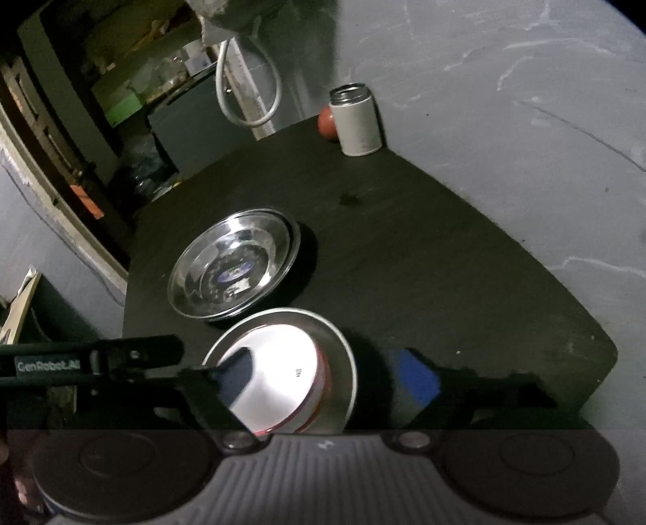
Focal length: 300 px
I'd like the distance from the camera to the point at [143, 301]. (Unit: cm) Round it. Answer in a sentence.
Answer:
The distance between the lens and the point at [143, 301] is 38 cm.
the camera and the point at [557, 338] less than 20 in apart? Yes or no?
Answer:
yes
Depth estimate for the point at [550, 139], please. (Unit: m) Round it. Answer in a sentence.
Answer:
The depth of the point at [550, 139] is 0.17 m.
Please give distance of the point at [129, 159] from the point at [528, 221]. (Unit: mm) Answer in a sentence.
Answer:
The vector from the point at [129, 159] to the point at [528, 221] has a length of 2150 mm.
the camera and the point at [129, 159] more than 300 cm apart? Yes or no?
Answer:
no
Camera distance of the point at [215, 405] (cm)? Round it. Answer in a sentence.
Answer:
From where the picture was taken, the point at [215, 405] is about 7 cm away.
